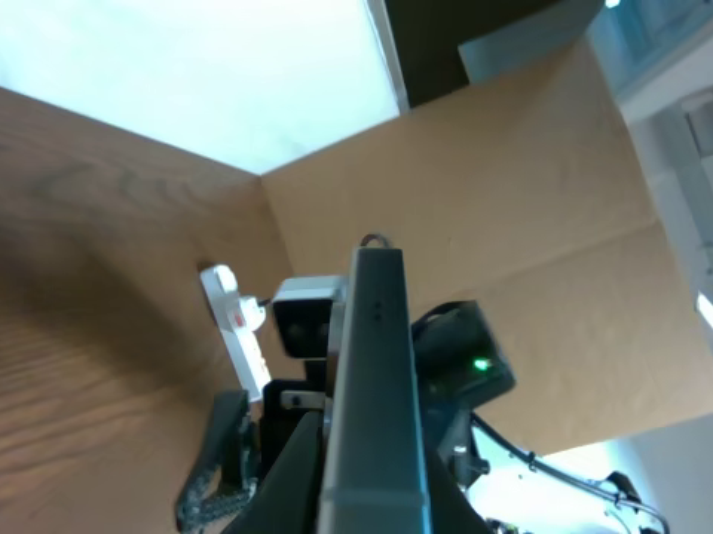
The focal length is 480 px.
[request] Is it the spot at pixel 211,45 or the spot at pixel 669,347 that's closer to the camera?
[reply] The spot at pixel 211,45
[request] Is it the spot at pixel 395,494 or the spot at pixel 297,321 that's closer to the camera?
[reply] The spot at pixel 395,494
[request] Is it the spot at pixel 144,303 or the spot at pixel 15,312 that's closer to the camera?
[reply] The spot at pixel 15,312
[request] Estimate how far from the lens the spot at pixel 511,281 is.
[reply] 103.3 centimetres
